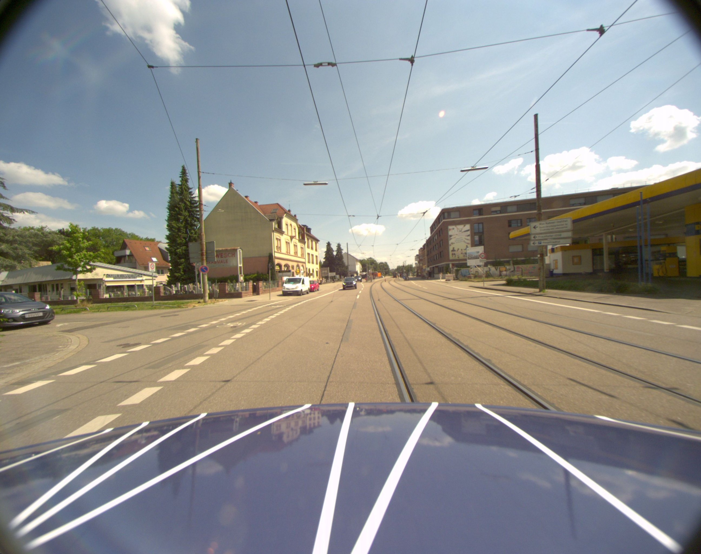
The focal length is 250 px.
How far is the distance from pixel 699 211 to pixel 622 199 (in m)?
4.78

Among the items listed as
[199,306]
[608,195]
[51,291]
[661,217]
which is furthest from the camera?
[608,195]

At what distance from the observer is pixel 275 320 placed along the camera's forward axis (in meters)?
10.2

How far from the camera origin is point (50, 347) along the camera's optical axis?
7.06 m

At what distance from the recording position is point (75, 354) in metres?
6.32

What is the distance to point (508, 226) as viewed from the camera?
5718cm

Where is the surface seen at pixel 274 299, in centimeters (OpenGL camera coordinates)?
(-660, -171, -2086)

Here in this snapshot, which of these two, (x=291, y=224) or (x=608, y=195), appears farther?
(x=608, y=195)

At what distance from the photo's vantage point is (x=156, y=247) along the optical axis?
55731mm

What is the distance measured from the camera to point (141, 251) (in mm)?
52093

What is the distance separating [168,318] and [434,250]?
77.6m

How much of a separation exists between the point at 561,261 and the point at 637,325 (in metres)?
28.1

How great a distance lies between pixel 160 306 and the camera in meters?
17.7

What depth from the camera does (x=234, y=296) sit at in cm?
2190

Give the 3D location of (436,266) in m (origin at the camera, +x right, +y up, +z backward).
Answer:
(25.15, 4.01, -72.82)

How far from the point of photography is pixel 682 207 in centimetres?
1521

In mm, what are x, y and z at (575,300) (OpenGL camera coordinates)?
(11045, -1015, -12146)

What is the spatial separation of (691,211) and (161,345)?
91.4 feet

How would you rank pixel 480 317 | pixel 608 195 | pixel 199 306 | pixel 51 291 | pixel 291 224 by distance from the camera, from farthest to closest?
pixel 608 195
pixel 291 224
pixel 51 291
pixel 199 306
pixel 480 317

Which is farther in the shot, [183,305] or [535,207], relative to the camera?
[535,207]

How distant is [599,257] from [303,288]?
1280 inches

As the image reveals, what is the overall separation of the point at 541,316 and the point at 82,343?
15.0 meters

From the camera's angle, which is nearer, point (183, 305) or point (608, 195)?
point (183, 305)
